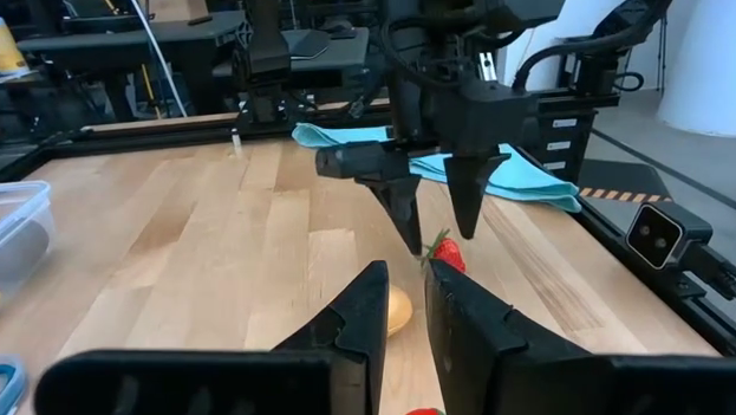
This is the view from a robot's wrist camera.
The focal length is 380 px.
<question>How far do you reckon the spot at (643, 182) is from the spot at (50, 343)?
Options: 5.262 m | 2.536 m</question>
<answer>2.536 m</answer>
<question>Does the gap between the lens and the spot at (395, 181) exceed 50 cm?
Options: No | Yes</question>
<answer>No</answer>
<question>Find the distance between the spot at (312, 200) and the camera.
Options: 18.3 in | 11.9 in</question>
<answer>18.3 in</answer>
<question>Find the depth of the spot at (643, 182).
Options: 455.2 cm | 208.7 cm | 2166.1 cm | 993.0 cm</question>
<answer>208.7 cm</answer>
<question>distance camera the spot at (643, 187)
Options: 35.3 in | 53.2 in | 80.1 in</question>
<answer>80.1 in</answer>
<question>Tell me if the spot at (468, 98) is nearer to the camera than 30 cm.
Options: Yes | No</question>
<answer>Yes</answer>
